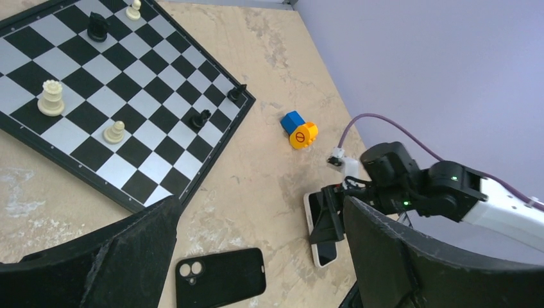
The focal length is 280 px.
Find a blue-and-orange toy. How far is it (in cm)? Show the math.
Position in the image: (301, 129)
Opposite edges: (285, 116), (311, 143)
Size in the image = sqrt((311 - 285)**2 + (143 - 116)**2) = 37 px
True size ~ 8.2 cm
Distance from the camera = focal length * true size / size in the image = 280 * 8.2 / 37 = 62.1 cm
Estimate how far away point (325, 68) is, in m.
0.835
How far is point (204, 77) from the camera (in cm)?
50.2
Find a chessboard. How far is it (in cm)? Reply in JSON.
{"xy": [142, 79], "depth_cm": 42.3}
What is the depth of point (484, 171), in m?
0.681
